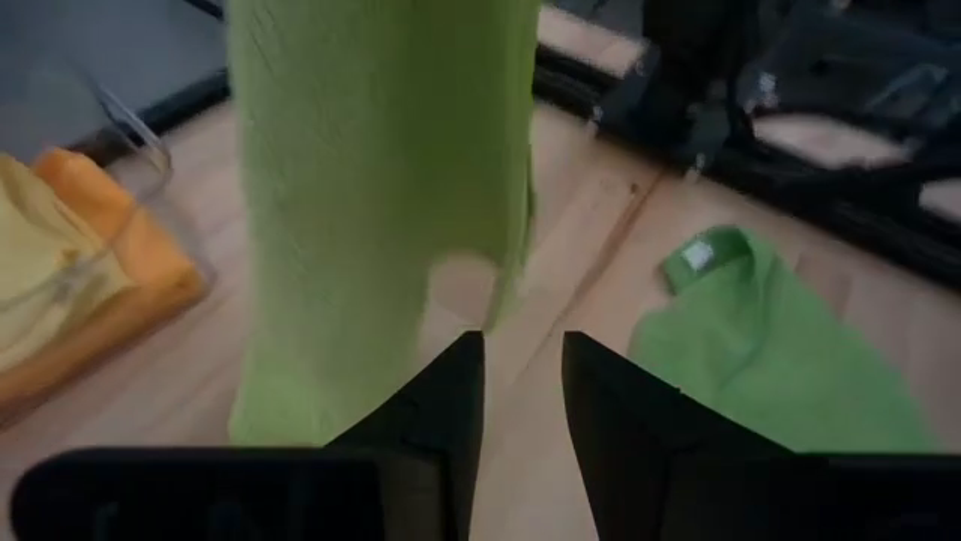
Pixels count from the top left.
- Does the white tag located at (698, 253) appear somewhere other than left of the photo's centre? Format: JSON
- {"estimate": "yes"}
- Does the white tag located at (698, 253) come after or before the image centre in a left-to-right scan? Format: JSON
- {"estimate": "after"}
